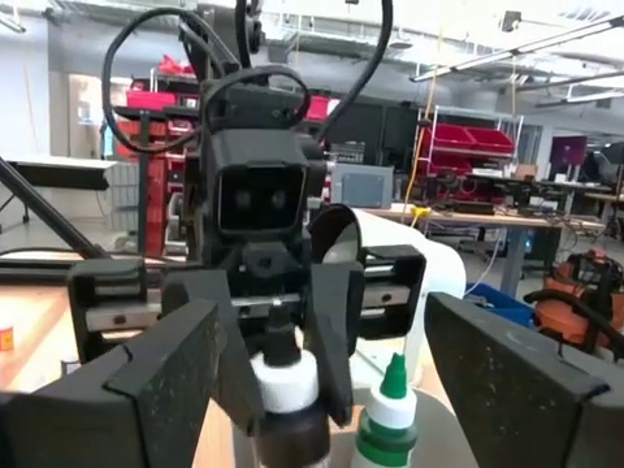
Prompt: how much left or right till im lined up with the green-tipped bottle located at (x=388, y=434)
I need it in cm. Reply in plain English.
Response: 4.8 centimeters right, roughly.

Prompt: Determine if the end effector, advanced 5 centimeters along its pointing direction, would still be short of the green-tipped bottle located at (x=388, y=434). Return a boolean.
Response: true

